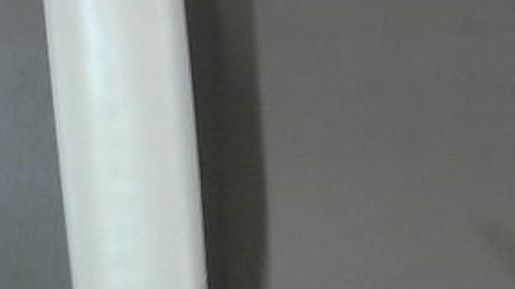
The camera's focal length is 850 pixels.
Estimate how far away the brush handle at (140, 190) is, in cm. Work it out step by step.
Real span ≈ 3.9 cm
Endpoints: (64, 198), (198, 185)
Span in pixels = √((198 - 64)² + (198 - 185)²) = 135 px
Depth = focal length × real span / span in pixels = 850 × 3.9 / 135 = 24.6 cm
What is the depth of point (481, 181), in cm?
28.1
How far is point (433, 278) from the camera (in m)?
0.28
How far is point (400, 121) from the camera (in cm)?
28.2
